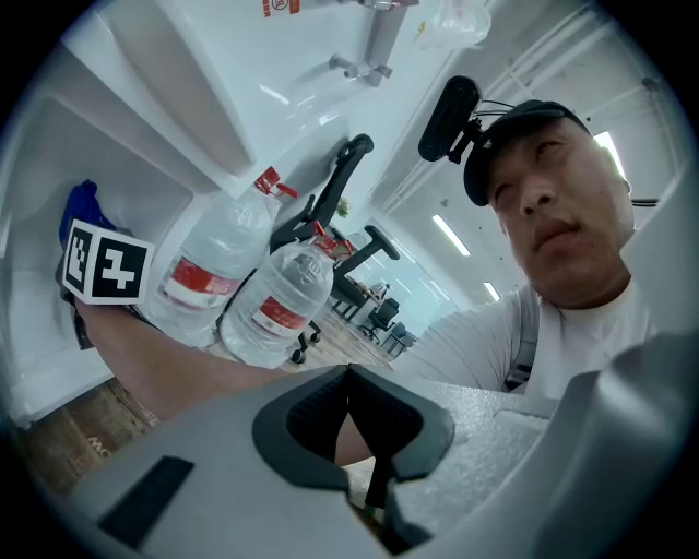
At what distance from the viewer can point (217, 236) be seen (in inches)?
10.61

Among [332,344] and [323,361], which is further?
[332,344]

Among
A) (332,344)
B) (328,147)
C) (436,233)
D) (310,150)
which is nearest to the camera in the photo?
(310,150)

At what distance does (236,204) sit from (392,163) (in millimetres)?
3673

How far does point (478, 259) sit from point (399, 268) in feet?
7.99

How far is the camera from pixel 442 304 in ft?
15.20

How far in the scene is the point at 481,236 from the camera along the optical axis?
3637 millimetres

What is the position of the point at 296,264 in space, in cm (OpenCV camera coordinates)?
(-15.5, -4.0, 47.2)

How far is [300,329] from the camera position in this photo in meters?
0.55

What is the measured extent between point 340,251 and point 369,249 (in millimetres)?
198

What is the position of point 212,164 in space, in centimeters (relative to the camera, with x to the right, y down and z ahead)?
(-14.8, -12.4, 12.6)

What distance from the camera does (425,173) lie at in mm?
2429

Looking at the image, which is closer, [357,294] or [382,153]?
[357,294]

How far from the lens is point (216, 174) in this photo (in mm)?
141

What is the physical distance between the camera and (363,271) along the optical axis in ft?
14.04

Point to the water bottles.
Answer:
[226,241]

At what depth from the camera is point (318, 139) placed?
2.128 ft

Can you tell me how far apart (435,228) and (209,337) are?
493.1 cm
